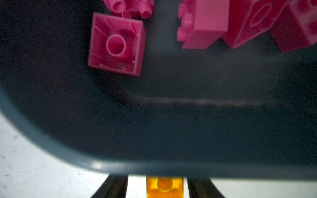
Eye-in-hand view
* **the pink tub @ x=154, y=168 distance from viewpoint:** 4 centimeters
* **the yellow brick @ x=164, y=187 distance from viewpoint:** 10 centimeters
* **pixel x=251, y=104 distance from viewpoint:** 10 centimeters
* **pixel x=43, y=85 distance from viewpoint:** 5 centimeters
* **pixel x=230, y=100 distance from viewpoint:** 10 centimeters
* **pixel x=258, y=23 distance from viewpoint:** 8 centimeters
